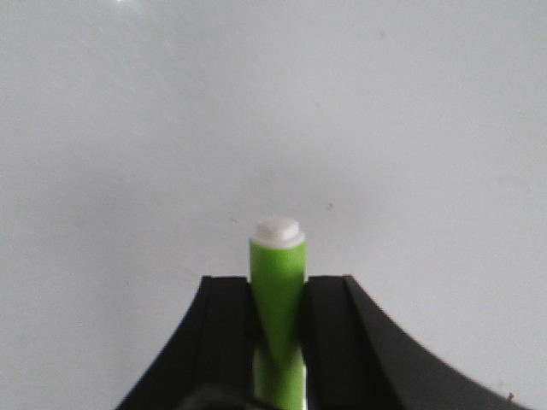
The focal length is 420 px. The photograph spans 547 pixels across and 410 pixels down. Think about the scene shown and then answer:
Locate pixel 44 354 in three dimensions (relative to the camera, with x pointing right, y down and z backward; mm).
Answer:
(-108, 76, -203)

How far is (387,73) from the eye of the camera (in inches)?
8.07

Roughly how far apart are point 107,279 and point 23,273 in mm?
40

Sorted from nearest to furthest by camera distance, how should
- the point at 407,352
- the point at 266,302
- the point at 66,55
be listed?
1. the point at 407,352
2. the point at 266,302
3. the point at 66,55

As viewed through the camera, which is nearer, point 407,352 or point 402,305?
point 407,352

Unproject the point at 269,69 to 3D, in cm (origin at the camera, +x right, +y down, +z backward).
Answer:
(0.0, -6.1, -20.4)

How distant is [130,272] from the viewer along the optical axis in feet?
0.670

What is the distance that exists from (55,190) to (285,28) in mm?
135

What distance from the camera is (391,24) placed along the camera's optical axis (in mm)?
204

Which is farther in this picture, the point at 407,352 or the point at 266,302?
the point at 266,302

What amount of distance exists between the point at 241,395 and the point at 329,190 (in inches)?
5.49

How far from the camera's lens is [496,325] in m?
0.205

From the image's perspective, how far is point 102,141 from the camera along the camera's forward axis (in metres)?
0.204

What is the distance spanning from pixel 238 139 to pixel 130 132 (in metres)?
0.052

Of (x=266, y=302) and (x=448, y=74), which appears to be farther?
(x=448, y=74)

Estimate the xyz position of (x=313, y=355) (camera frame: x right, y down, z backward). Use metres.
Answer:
(0.009, 0.035, -0.091)

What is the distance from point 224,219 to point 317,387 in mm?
129

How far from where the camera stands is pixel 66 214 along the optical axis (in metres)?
0.204

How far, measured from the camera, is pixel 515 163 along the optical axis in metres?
0.206

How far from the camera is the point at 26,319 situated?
0.203m

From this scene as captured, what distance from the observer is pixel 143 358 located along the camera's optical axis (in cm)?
20.4

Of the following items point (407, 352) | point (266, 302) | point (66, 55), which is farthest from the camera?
point (66, 55)

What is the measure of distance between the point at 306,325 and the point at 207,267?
10.7 centimetres
